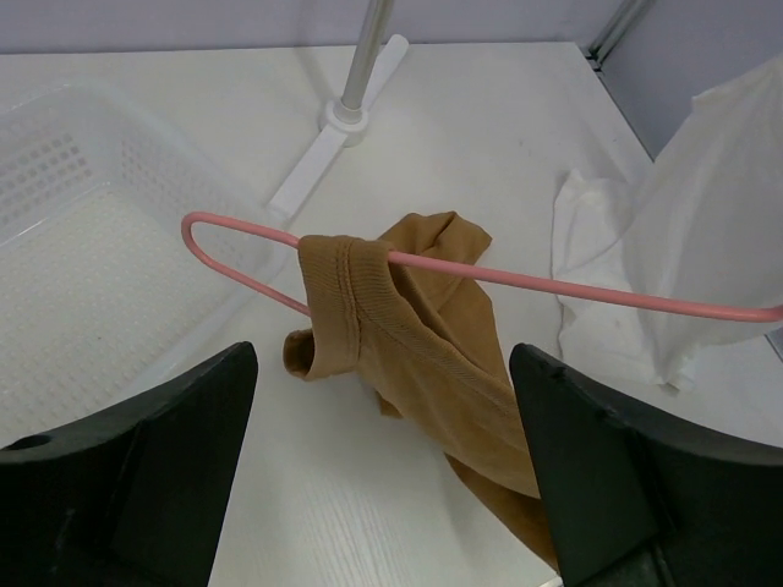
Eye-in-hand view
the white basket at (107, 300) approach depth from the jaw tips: 201 millimetres
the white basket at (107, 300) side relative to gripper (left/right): Left
